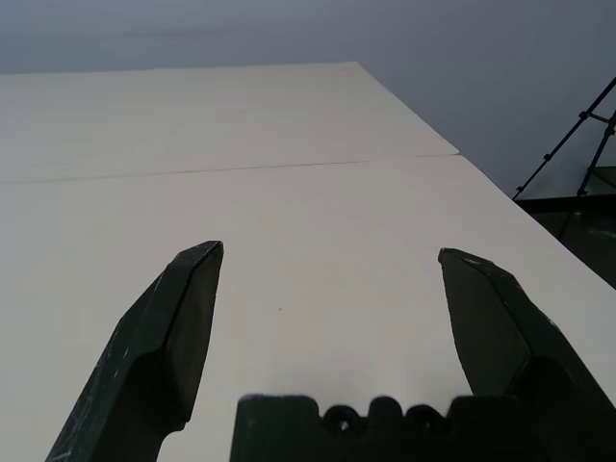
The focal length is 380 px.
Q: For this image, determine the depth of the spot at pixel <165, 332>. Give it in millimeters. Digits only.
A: 76
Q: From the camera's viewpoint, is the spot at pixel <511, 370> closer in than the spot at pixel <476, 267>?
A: Yes
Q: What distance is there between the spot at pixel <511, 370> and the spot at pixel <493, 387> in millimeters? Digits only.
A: 9
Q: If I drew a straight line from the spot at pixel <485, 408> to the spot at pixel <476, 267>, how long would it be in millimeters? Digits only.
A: 49
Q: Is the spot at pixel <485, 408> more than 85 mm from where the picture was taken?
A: No
